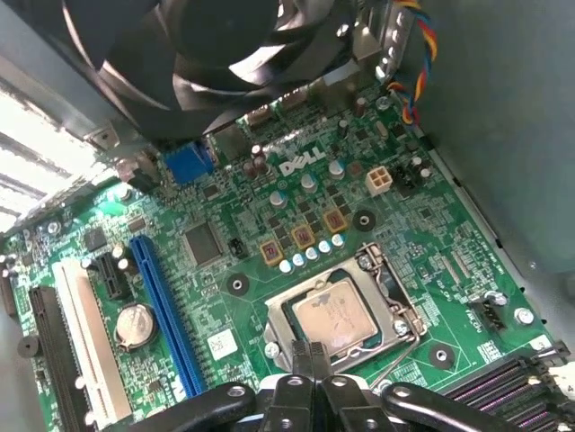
Q: What distance is the spot at x=458, y=17 from the camera at?
A. 3.4 cm
B. 6.8 cm
C. 13.9 cm
D. 1.6 cm
A: C
Q: What is the true 3D distance from the large case fan at x=216, y=54 to the spot at x=458, y=17?
A. 6.8 cm
B. 9.7 cm
A: B
Q: which is deeper the motherboard at x=270, y=207 or the large case fan at x=216, y=54
A. the large case fan
B. the motherboard
A: B
Q: Which is closest to the camera between the spot at x=89, y=213 and the cpu at x=334, y=313?
A. the spot at x=89, y=213
B. the cpu at x=334, y=313
A: B
